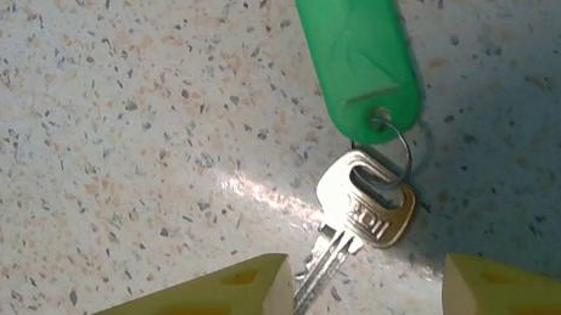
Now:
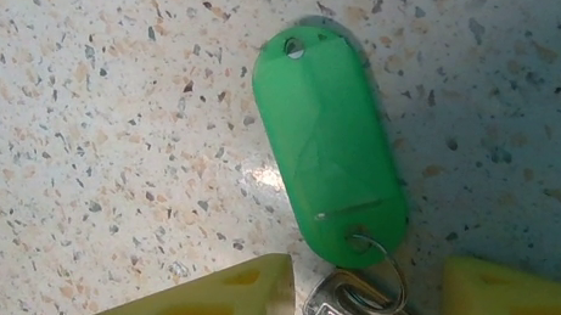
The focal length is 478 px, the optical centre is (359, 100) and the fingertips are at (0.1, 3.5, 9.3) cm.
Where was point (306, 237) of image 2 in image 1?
[329, 118]
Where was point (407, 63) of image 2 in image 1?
out of view
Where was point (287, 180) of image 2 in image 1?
[319, 69]
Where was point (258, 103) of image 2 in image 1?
[297, 7]
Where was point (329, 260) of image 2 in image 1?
[347, 137]
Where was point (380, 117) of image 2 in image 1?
[398, 18]
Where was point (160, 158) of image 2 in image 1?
[199, 59]
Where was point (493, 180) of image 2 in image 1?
[485, 69]
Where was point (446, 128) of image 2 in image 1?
[450, 27]
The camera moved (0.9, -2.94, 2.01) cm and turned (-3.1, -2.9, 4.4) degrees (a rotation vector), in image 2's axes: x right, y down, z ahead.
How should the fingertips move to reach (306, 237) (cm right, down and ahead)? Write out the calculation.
Match in image 1: (329, 118)
Lens distortion: small
Without the rotation = (329, 118) rotated by (3.1, 2.9, -4.4) degrees = (354, 93)
Shift in y = 93 − 237 = -144 px
Pixels from centre = 93 − 100 = -7 px
Depth = (focal length × move down − pixels from centre × move ahead) ÷ shift = (478 × (-2.94) − (-7) × 2.01) ÷ (-144) = (-1405.32 − (-14.07)) ÷ (-144) = -1391.25 ÷ (-144) = 9.7 cm
Right of the camera = (x − centre x) × depth ÷ focal length = (306 − 359) × 9.7 ÷ 478 = -1.1 cm
Down from the camera = (y − centre y) × depth ÷ focal length = (237 − 100) × 9.7 ÷ 478 = 2.8 cm
From the fingertips = (right, down, depth) − fingertips = (-1.1, 2.8, 9.7) − (0.1, 3.5, 9.3) = (-1.2, -0.7, 0.4) cm
Is that point where the fingertips would close? maybe
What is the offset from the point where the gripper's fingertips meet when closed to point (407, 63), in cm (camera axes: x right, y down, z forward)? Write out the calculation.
Match in image 1: out of view, so can't triangulate
Depth ≈ 8.7 cm
Right of the camera = (x − centre x) × depth ÷ focal length = (407 − 359) × 8.7 ÷ 478 = 0.9 cm
Down from the camera = (y − centre y) × depth ÷ focal length = (63 − 100) × 8.7 ÷ 478 = -0.7 cm
From the fingertips = (right, down, depth) − fingertips = (0.9, -0.7, 8.7) − (0.1, 3.5, 9.3) = (0.8, -4.2, -0.6) cm
Is that point where the fingertips would close? no
